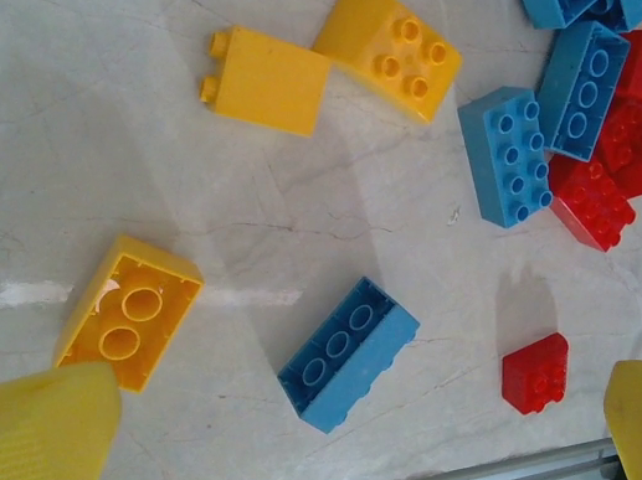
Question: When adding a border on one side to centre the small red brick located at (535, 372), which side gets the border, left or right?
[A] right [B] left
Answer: [A] right

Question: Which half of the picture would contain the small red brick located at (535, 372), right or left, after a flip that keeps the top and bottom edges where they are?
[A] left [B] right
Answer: [A] left

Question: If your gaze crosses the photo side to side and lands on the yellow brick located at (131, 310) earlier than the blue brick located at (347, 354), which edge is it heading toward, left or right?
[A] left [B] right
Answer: [B] right

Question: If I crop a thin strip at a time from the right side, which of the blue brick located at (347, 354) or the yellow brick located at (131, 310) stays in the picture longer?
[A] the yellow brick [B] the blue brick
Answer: [A] the yellow brick

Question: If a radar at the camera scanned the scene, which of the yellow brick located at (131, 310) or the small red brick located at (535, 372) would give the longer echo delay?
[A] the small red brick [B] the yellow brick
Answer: [A] the small red brick

